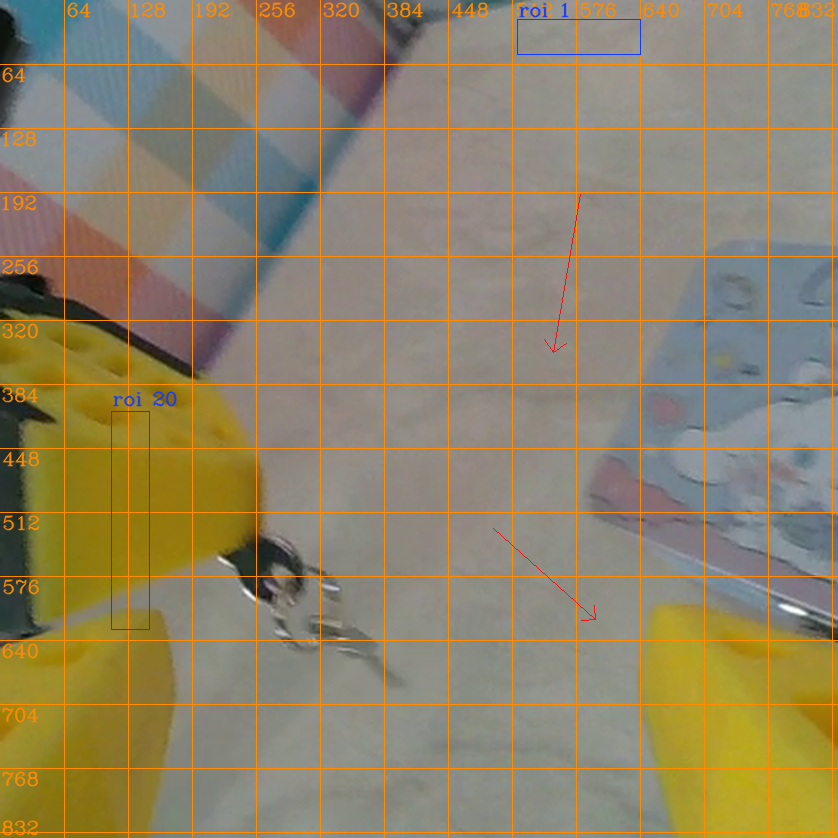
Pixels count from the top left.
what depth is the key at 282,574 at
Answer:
16.1 centimeters.
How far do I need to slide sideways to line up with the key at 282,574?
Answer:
Left: 2.3 centimeters.
